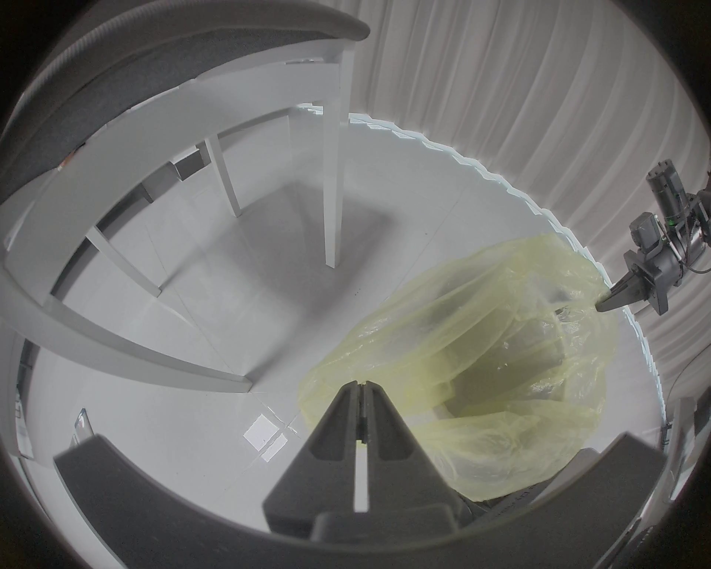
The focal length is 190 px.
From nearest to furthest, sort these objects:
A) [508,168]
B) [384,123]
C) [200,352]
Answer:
[200,352], [508,168], [384,123]

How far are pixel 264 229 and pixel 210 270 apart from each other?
0.19 m

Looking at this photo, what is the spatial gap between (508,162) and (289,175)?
1.19 metres

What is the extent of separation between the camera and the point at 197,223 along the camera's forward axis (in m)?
0.50

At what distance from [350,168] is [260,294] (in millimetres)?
633

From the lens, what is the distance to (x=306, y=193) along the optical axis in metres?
0.60

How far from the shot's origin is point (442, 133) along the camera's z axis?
94.0cm

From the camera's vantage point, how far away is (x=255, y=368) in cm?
33.1

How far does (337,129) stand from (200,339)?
1.540ft

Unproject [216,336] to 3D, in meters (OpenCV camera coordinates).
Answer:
(-0.302, 0.111, 0.350)

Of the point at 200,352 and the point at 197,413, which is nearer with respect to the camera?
the point at 197,413

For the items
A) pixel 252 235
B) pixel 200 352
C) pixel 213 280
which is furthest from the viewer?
pixel 252 235

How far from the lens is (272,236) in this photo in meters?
0.50

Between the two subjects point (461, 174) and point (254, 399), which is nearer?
point (254, 399)

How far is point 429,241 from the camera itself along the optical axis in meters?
0.55

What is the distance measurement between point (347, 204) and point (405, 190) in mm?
256

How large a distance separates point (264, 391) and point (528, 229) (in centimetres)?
116.5

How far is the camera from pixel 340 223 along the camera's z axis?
1.172 feet

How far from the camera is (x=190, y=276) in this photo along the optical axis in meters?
0.41

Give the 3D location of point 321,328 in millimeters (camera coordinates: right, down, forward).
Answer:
(-72, 90, 388)

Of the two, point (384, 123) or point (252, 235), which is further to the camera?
point (384, 123)

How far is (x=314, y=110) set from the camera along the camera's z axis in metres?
1.26

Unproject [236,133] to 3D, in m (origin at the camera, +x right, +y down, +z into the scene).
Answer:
(-0.799, -1.008, 0.932)
